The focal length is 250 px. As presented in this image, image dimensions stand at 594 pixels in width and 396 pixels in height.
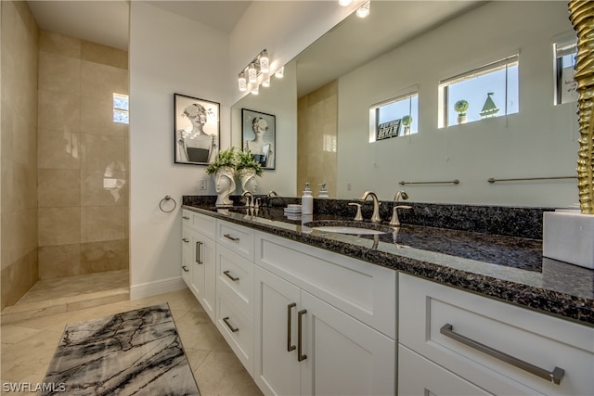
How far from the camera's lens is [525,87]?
0.83 meters

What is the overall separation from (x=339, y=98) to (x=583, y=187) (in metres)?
1.23

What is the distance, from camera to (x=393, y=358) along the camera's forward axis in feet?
1.76

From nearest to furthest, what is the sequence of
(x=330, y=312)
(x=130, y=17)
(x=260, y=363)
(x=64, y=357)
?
(x=330, y=312)
(x=260, y=363)
(x=64, y=357)
(x=130, y=17)

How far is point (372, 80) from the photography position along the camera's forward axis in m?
1.34

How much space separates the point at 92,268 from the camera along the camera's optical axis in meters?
2.89

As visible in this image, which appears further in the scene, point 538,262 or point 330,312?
point 330,312

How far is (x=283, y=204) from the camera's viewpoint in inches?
82.6

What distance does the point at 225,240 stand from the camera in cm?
139

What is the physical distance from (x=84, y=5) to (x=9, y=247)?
7.42ft

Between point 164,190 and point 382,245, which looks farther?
point 164,190

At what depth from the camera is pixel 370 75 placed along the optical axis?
134 centimetres

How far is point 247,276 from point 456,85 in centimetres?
123

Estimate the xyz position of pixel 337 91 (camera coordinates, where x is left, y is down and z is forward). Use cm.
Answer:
(-25, -66, 153)

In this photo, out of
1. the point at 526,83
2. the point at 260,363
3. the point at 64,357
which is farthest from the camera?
the point at 64,357

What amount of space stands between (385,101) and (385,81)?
0.35ft

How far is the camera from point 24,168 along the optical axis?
2.27m

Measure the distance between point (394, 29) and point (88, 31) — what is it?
10.8 feet

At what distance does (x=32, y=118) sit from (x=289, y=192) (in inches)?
105

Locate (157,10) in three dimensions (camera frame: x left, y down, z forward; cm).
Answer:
(133, -178, 234)

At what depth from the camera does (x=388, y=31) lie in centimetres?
126

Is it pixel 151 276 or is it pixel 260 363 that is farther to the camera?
pixel 151 276

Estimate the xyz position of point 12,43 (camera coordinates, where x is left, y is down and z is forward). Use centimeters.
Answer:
(230, -125, 199)
